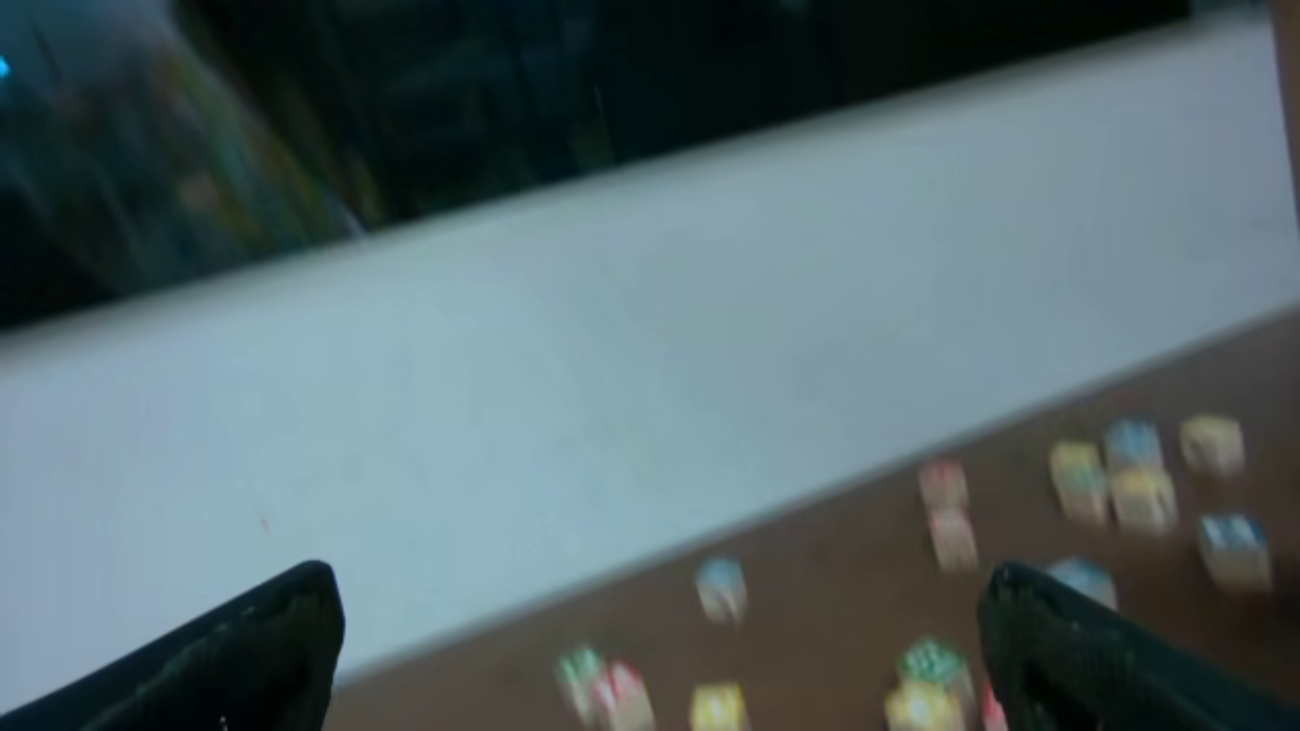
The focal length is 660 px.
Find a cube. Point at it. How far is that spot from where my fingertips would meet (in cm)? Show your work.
Where the fingertips would meet: pixel (650, 599), depth: about 9.5 cm
Cube: pixel (1211, 439), depth: about 55.0 cm
Forward = object depth - fingertip depth = 55.0 - 9.5 = 45.5 cm
Right of the fingertips: about 46.9 cm
Down from the fingertips: about 2.9 cm
Distance = sqrt(forward^2 + right^2 + down^2) = sqrt(45.5^2 + 46.9^2 + 2.9^2) = 65.4 cm
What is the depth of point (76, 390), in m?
0.532
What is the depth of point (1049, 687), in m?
0.075
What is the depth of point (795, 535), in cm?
63.5
